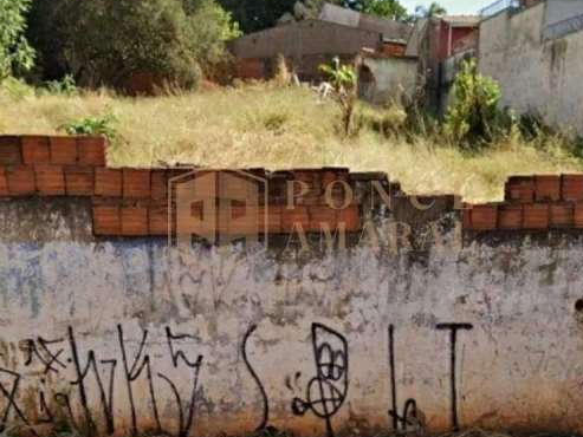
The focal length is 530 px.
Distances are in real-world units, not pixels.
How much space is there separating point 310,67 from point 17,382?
2199 cm

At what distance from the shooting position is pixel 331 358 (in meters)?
2.78

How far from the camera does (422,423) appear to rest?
9.38 ft

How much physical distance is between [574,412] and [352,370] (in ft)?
4.24

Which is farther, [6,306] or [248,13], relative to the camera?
[248,13]

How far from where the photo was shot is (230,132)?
5866 mm

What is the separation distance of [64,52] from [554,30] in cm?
1261

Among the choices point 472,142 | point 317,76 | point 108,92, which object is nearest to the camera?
point 472,142

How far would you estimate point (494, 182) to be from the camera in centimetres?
433

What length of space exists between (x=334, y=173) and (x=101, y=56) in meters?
14.5

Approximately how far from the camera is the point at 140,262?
2684 millimetres

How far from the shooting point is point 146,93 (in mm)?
14462

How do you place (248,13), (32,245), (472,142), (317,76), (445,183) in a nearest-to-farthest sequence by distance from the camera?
(32,245), (445,183), (472,142), (317,76), (248,13)

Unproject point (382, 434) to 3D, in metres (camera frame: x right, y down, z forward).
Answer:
(0.50, 1.18, 2.85)

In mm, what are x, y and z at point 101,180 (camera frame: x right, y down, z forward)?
(-902, -182, 2591)

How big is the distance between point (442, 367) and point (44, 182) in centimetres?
222

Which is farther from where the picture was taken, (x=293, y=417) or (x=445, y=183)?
(x=445, y=183)

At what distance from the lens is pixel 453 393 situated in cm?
284

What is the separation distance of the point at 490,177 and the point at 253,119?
3.18 meters

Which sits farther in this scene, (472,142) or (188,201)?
(472,142)

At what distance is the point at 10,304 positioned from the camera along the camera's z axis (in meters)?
2.69

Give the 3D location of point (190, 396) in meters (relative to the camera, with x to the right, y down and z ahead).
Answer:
(-0.52, 0.93, 2.79)

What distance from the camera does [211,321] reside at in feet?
8.98
